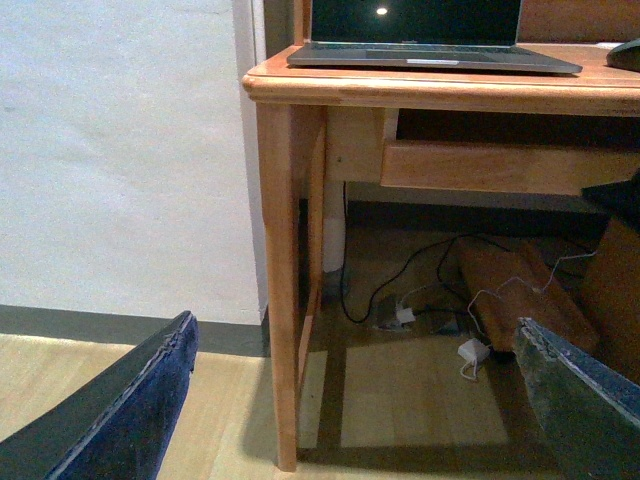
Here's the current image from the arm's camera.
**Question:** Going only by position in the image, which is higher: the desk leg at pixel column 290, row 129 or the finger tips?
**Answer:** the desk leg at pixel column 290, row 129

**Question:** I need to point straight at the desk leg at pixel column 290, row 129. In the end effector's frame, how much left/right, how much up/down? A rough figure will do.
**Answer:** left 39 mm; down 33 mm

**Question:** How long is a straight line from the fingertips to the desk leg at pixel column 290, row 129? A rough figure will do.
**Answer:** 346 mm

